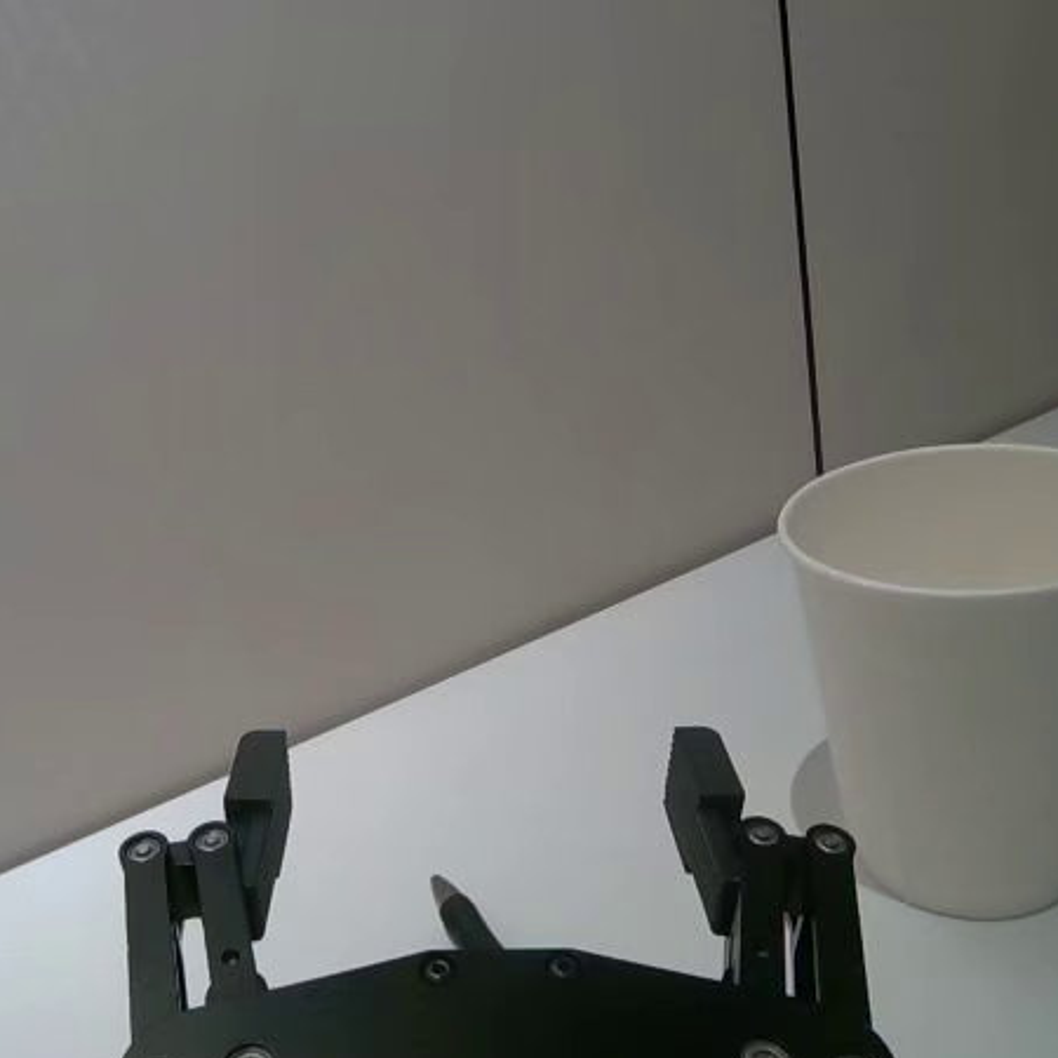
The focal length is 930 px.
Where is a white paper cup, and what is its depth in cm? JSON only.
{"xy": [953, 741], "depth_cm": 22.3}
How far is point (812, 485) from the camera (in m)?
0.265
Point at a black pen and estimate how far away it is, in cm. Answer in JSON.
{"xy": [461, 918], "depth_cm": 29.7}
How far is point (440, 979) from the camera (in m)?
0.110
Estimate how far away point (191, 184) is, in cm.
33.4
